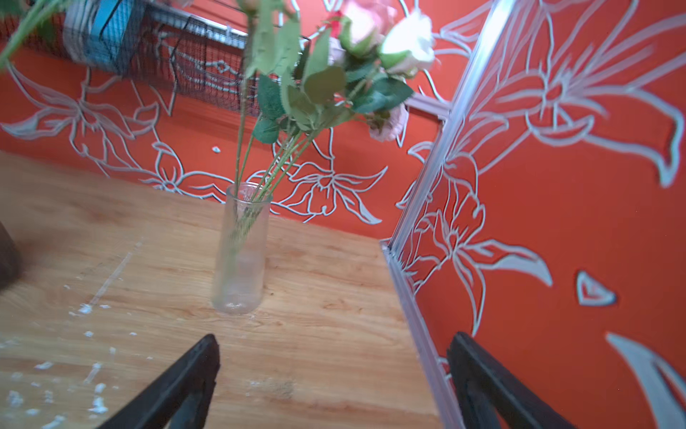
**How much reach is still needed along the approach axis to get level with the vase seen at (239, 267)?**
0.238 meters

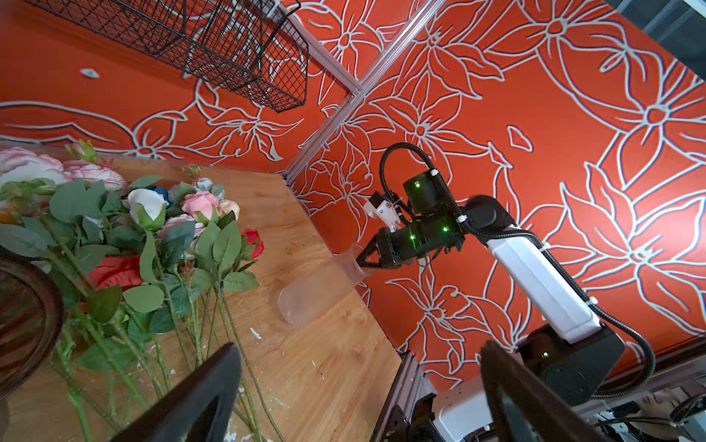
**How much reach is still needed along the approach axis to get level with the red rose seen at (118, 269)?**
0.182 meters

